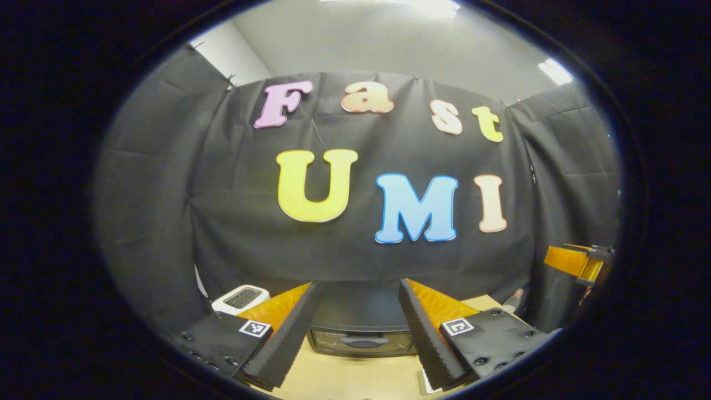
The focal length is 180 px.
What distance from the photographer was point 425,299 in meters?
0.10

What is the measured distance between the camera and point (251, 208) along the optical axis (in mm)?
709

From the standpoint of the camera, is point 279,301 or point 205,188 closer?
point 279,301

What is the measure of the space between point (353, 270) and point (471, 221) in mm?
605

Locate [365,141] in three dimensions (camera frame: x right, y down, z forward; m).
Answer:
(0.040, -0.311, 0.737)

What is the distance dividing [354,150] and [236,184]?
1.942 feet

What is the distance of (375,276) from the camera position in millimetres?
707

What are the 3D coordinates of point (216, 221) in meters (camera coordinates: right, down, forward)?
(-0.696, 0.100, 0.683)

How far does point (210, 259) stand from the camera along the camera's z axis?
675mm

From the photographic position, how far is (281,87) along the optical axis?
0.73 m

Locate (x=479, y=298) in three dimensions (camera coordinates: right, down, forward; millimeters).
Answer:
(578, 501, 563)

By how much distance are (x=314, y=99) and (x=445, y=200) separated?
84.5 centimetres

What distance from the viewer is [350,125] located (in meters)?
0.74

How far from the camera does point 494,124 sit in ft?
2.33

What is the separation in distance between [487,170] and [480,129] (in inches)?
10.50

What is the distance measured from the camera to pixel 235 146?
72.0 centimetres

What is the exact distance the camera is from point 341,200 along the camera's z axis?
72.5 cm

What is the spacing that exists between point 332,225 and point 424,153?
1.778 ft

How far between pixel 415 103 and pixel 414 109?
0.05 m

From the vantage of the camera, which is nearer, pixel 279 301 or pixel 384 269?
pixel 279 301
